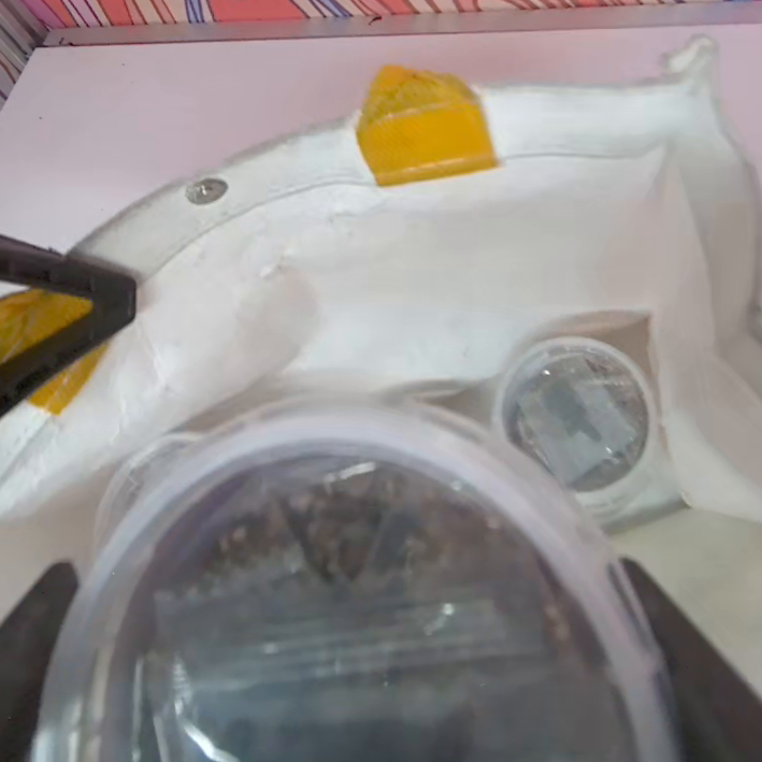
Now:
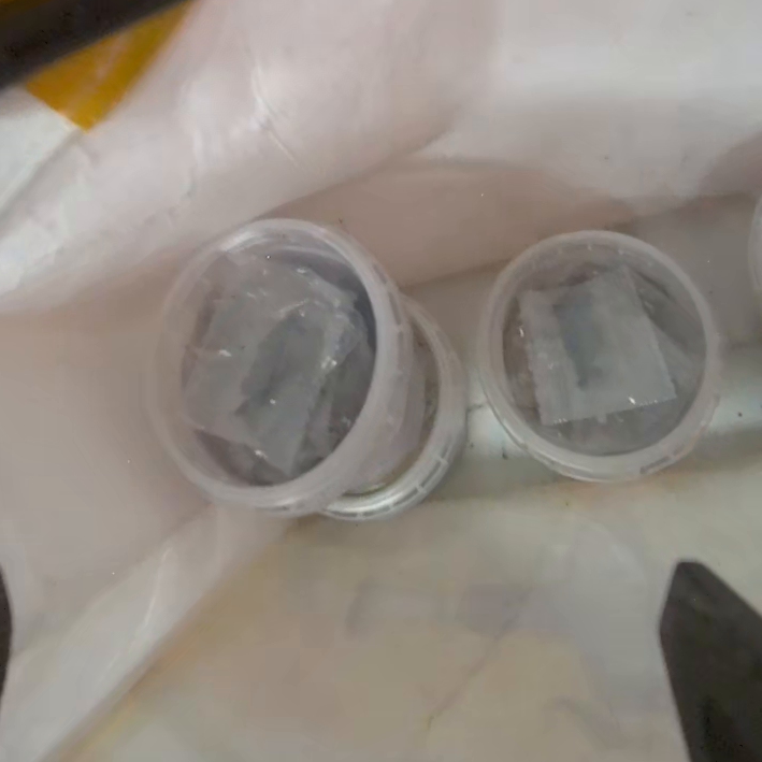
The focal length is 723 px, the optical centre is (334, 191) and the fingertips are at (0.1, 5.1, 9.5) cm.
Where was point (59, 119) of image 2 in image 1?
[41, 412]
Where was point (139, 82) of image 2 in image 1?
[87, 381]
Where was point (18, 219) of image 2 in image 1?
[17, 469]
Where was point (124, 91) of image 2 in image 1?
[78, 388]
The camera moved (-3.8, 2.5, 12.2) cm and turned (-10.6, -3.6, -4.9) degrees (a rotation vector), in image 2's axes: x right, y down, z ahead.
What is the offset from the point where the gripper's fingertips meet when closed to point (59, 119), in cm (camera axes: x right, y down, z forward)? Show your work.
Same point in image 1: (41, 412)
Lens distortion: small, but non-square pixels can throw off triangulation
Depth by eye ~ 13.7 cm
Right of the camera = (x - centre x) * depth / focal length = (59 - 334) * 13.7 / 723 = -5.2 cm
Down from the camera = (y - centre y) * depth / focal length = (119 - 191) * 13.7 / 723 = -1.4 cm
From the fingertips = (right, down, depth) - fingertips = (-5.2, -1.4, 13.7) - (0.1, 5.1, 9.5) = (-5.3, -6.5, 4.2) cm
Is that point where the fingertips would close? no
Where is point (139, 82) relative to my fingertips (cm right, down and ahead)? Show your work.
Same point in image 1: (87, 381)
Lens distortion: small, but non-square pixels can throw off triangulation
Depth by eye ~ 14.6 cm
Right of the camera = (x - centre x) * depth / focal length = (139 - 334) * 14.6 / 723 = -3.9 cm
Down from the camera = (y - centre y) * depth / focal length = (82 - 191) * 14.6 / 723 = -2.2 cm
From the fingertips = (right, down, depth) - fingertips = (-3.9, -2.2, 14.6) - (0.1, 5.1, 9.5) = (-4.0, -7.3, 5.1) cm
Is that point where the fingertips would close? no
